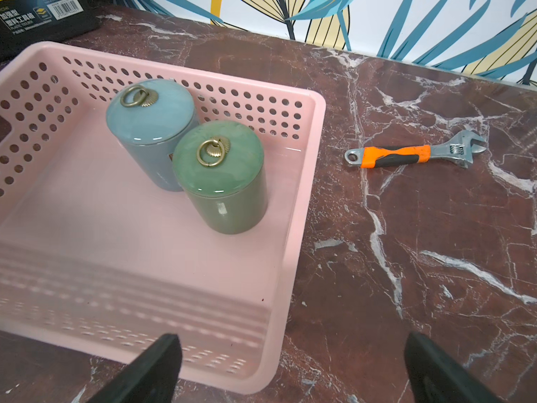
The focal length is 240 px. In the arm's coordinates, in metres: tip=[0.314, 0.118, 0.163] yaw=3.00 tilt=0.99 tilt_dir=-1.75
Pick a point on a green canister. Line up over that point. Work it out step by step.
Green canister: at (219, 165)
Where the gripper would land: (283, 351)
Gap right in the picture ≈ -0.059 m
Gap up in the picture ≈ 0.124 m
Picture right, in the arm's axes = (cos(yaw), sin(yaw)) = (cos(3.00), sin(3.00)) = (-0.990, 0.141)
Picture up, in the arm's axes = (-sin(yaw), cos(yaw)) = (-0.141, -0.990)
Move = gap right × picture right + gap up × picture up = -0.059 × (-0.990, 0.141) + 0.124 × (-0.141, -0.990) = (0.041, -0.131) m
Target = tip + move = (0.314, 0.118) + (0.041, -0.131) = (0.355, -0.013) m
Distance to move = √(0.041² + (-0.131)²) = 0.137 m
Lined up before the move (within 0.02 m)? 0.137 ≥ 0.02, so no
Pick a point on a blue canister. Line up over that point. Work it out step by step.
Blue canister: at (150, 121)
Where the gripper would land: (283, 351)
Gap right in the picture ≈ -0.129 m
Gap up in the picture ≈ 0.168 m
Picture right, in the arm's axes = (cos(yaw), sin(yaw)) = (cos(3.00), sin(3.00)) = (-0.990, 0.141)
Picture up, in the arm's axes = (-sin(yaw), cos(yaw)) = (-0.141, -0.990)
Move = gap right × picture right + gap up × picture up = -0.129 × (-0.990, 0.141) + 0.168 × (-0.141, -0.990) = (0.104, -0.185) m
Target = tip + move = (0.314, 0.118) + (0.104, -0.185) = (0.418, -0.067) m
Distance to move = √(0.104² + (-0.185)²) = 0.212 m
Lined up before the move (within 0.02 m)? 0.212 ≥ 0.02, so no
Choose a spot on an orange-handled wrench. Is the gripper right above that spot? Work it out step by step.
Orange-handled wrench: at (413, 153)
Where the gripper would land: (283, 351)
Gap right in the picture ≈ 0.167 m
Gap up in the picture ≈ 0.217 m
Picture right, in the arm's axes = (cos(yaw), sin(yaw)) = (cos(3.00), sin(3.00)) = (-0.990, 0.141)
Picture up, in the arm's axes = (-sin(yaw), cos(yaw)) = (-0.141, -0.990)
Move = gap right × picture right + gap up × picture up = 0.167 × (-0.990, 0.141) + 0.217 × (-0.141, -0.990) = (-0.196, -0.191) m
Target = tip + move = (0.314, 0.118) + (-0.196, -0.191) = (0.118, -0.073) m
Distance to move = √((-0.196)² + (-0.191)²) = 0.274 m
Lined up (within 0.02 m)? 0.274 ≥ 0.02, so no
